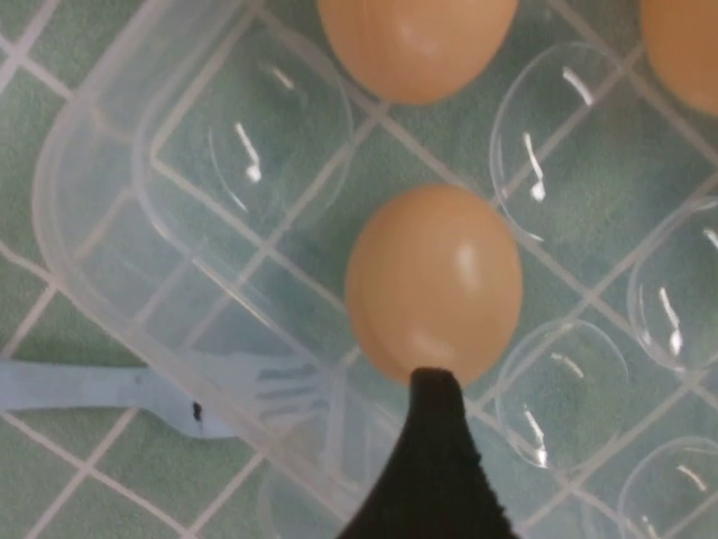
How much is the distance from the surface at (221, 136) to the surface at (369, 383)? 0.089 metres.
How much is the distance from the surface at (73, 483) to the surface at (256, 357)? 0.090 metres.
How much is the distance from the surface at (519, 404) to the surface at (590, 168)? 0.077 metres.
